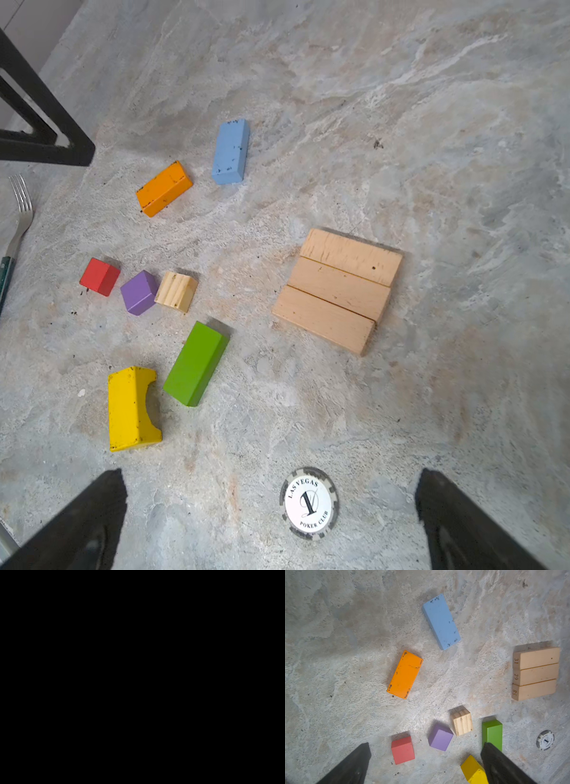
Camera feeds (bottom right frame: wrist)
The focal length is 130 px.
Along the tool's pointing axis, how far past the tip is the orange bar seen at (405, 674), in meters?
Approximately 0.095 m.

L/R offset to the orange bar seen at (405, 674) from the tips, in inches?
About 1.0 in to the left.

